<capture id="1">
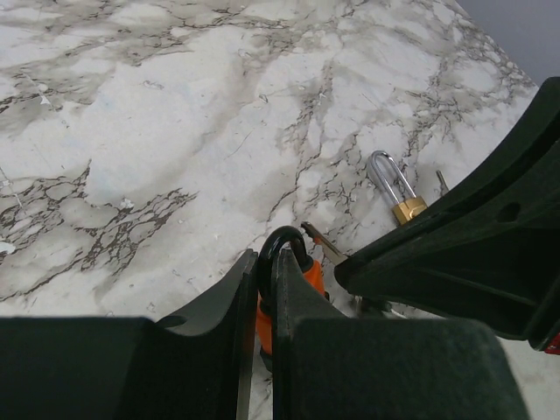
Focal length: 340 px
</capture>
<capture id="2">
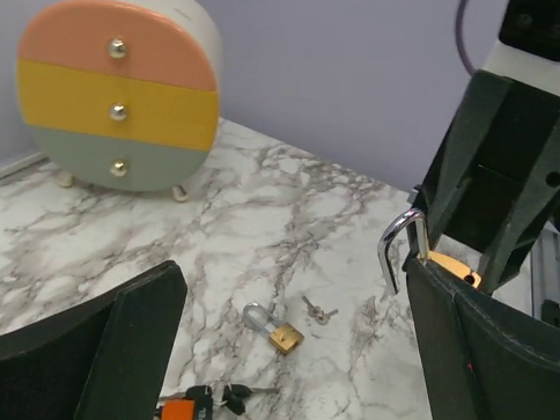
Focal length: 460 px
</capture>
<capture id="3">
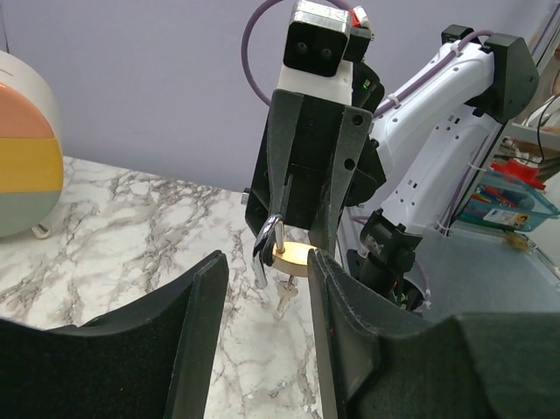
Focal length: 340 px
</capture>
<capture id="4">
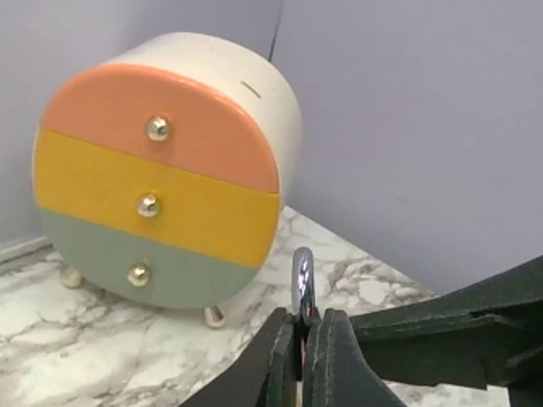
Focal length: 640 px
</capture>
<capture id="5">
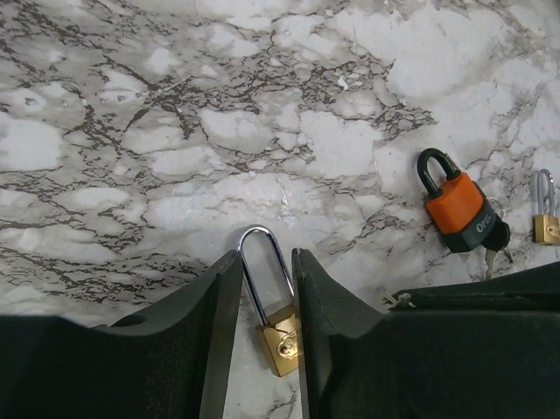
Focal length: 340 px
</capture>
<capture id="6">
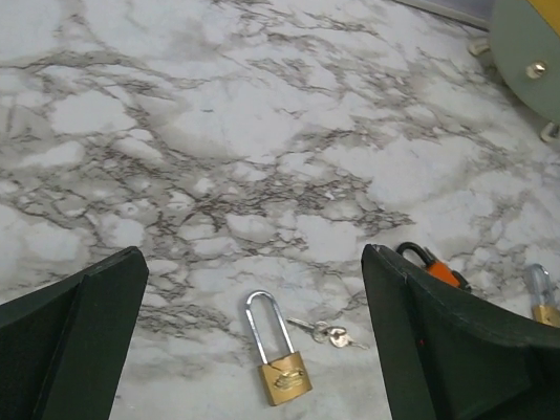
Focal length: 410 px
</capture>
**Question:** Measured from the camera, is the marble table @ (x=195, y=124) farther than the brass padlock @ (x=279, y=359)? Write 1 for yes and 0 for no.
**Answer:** 1

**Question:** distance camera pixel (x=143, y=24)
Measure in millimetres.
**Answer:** Its depth is about 357 millimeters.

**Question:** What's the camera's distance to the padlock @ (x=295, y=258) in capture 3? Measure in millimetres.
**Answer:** Depth: 190 millimeters.

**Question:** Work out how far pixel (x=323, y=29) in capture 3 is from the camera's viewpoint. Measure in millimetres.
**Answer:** Close to 223 millimeters.

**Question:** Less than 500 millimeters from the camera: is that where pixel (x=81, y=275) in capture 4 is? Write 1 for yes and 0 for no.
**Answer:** 0

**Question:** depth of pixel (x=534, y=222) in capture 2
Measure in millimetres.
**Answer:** I'd say 221 millimeters.

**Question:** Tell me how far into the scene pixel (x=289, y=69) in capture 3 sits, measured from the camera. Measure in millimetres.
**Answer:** 253 millimeters, roughly.

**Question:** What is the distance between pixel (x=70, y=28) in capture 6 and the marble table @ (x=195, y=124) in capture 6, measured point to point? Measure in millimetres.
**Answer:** Straight line: 127 millimeters.

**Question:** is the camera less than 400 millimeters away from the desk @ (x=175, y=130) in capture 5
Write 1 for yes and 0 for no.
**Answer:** 1

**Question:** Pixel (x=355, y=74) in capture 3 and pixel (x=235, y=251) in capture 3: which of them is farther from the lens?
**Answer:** Pixel (x=235, y=251) in capture 3, it's more distant.

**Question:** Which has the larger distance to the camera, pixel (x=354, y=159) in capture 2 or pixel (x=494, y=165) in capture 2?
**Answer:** My answer is pixel (x=354, y=159) in capture 2.

